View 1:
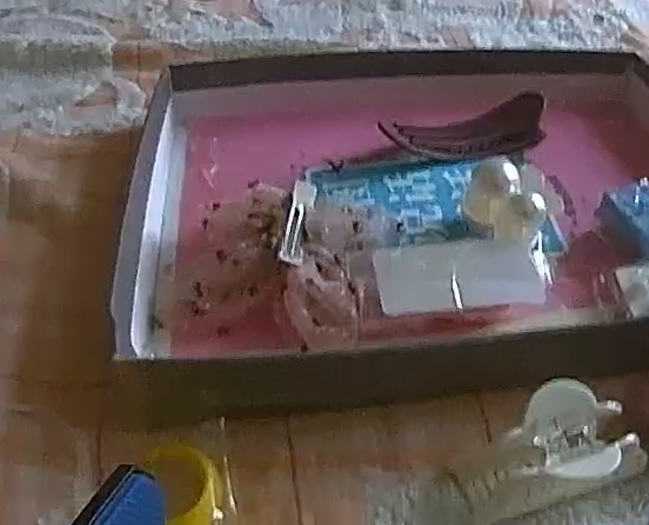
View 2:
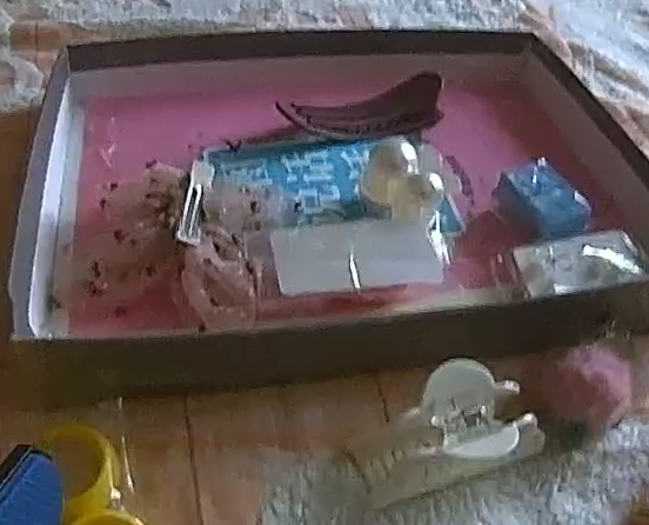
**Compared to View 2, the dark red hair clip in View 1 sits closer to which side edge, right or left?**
Right.

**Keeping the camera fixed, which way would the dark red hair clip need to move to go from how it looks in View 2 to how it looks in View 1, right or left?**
Right.

